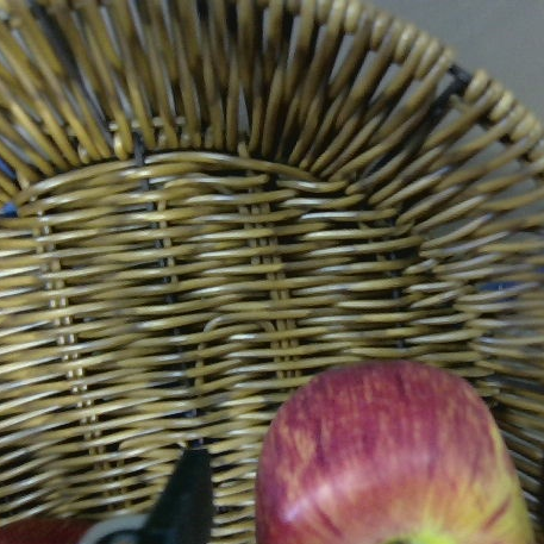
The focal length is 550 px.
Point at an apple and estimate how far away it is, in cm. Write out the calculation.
Location: (388, 475)
Edges: (258, 466), (513, 466)
Span in pixels = 513 − 258 = 255 px
True span ≈ 5.4 cm
Depth = focal length × true span / span in pixels = 550 × 5.4 / 255 = 11.6 cm
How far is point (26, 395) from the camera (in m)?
0.16
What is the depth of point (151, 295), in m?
0.16
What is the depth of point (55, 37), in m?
0.12
